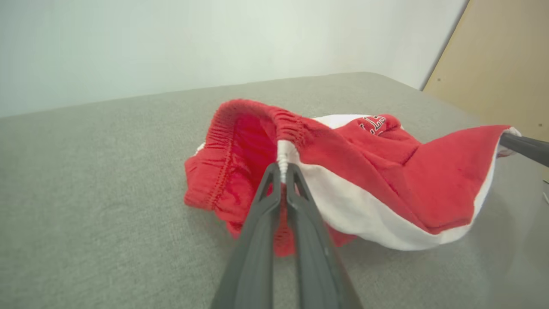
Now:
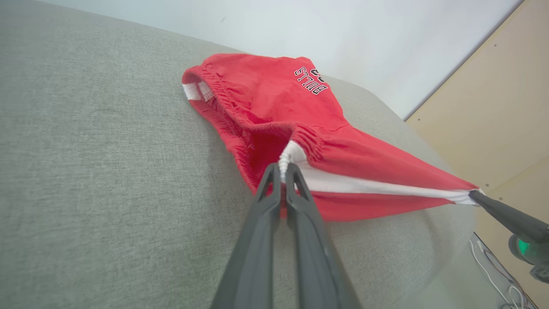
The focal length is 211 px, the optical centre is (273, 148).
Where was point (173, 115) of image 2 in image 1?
[176, 186]
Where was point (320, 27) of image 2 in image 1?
[301, 30]
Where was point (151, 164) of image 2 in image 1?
[164, 249]
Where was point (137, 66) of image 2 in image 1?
[134, 146]
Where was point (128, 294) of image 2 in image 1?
out of view
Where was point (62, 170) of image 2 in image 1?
[83, 286]
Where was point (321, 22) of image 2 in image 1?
[300, 26]
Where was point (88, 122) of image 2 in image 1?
[97, 226]
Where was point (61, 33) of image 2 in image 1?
[60, 139]
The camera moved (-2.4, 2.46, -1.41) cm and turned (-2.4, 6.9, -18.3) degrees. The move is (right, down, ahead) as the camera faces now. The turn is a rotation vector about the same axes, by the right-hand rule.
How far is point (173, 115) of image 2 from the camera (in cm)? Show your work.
In image 1: (176, 186)
Lens distortion: small
With the camera's turn undone = (176, 186) rotated by (2.4, -6.9, 18.3) degrees = (138, 141)
Parallax in x = 138 - 173 = -35 px
Pixels from centre = 138 - 273 = -135 px
Depth = (focal length × move right - pixels from centre × move ahead) / parallax = (211 × (-2.4) - (-135) × (-1.41)) / (-35) = (-506.4 - 190.35) / (-35) = -696.75 / (-35) = 19.9 cm
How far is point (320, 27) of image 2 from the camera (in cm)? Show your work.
In image 1: (301, 30)
Lens distortion: small
With the camera's turn undone = (301, 30) rotated by (2.4, -6.9, 18.3) degrees = (313, 32)
Parallax in x = 313 - 320 = -7 px, too small to triangulate
Depth by eye ≈ 66.3 cm
